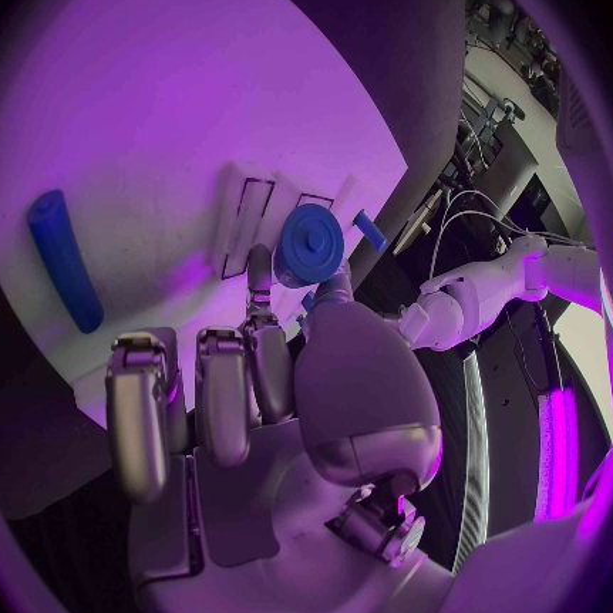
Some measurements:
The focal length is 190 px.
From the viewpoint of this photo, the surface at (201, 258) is 9.8 cm away.
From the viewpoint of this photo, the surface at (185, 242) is 8.4 cm away.
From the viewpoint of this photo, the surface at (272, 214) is 10.0 cm away.
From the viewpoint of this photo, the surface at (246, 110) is 6.3 cm away.
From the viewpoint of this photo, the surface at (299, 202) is 10.1 cm away.
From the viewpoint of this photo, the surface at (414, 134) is 19.6 cm away.
